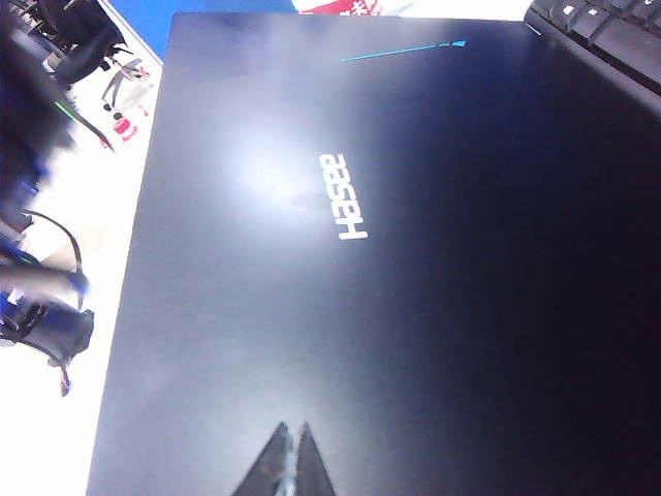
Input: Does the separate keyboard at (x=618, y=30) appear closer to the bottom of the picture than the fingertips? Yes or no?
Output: No.
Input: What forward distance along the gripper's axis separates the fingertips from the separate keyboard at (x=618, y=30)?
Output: Estimated 24.9 cm.
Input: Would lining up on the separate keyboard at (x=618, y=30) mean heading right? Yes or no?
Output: Yes
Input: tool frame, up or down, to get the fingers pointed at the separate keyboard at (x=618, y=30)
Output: It's up.
